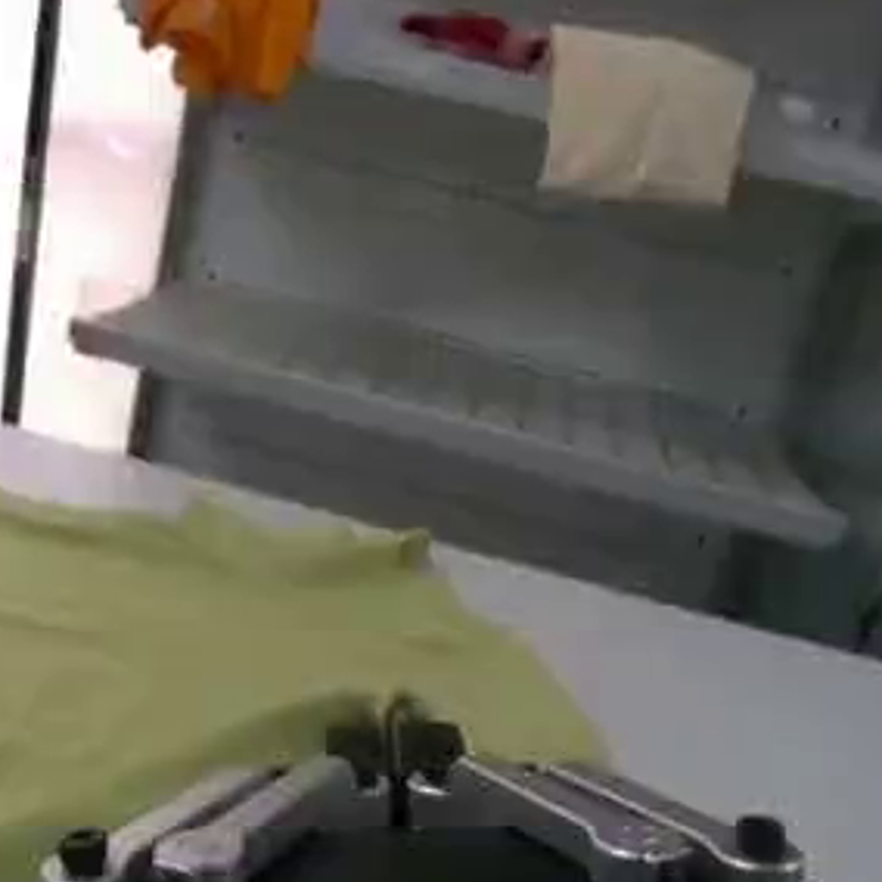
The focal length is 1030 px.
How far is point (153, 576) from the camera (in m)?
0.516
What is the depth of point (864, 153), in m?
1.022
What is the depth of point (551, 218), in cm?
141.3
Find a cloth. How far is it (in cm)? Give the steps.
Position in the image: (650, 100)
Opposite edges: (552, 108), (744, 131)
Size in the image = sqrt((744 - 552)^2 + (131 - 108)^2) = 193 px
Real size: about 19.0 cm
Distance from the camera = focal length * real size / size in the image = 1030 * 19.0 / 193 = 101.4 cm
